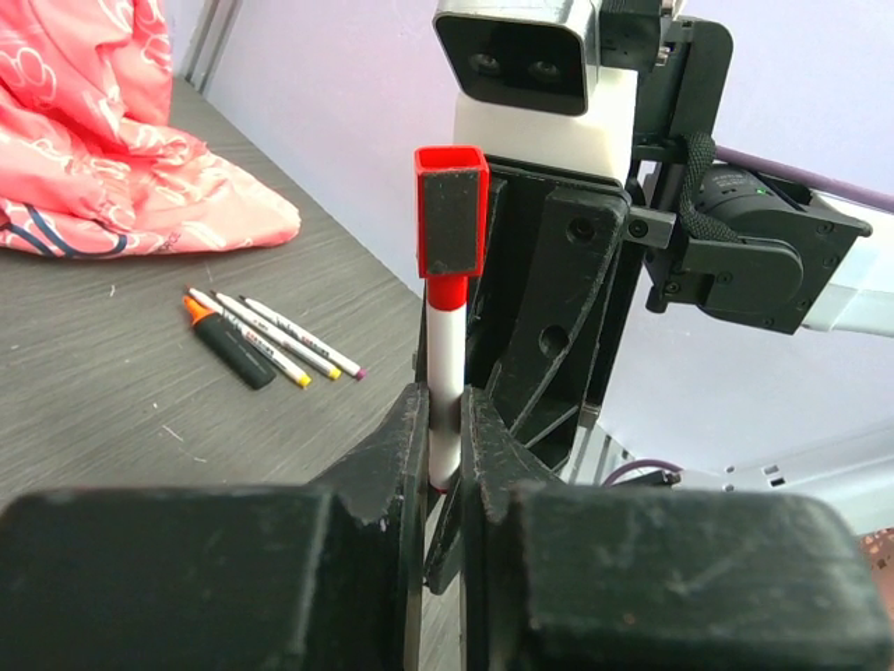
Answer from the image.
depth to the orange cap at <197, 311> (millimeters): 448
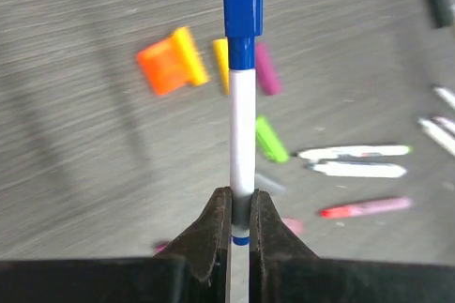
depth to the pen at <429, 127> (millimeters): 380
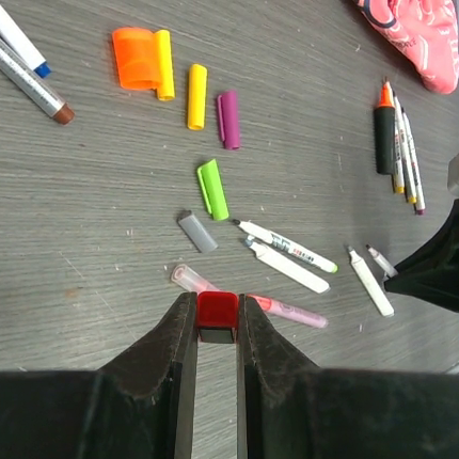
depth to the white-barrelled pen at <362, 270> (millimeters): 423
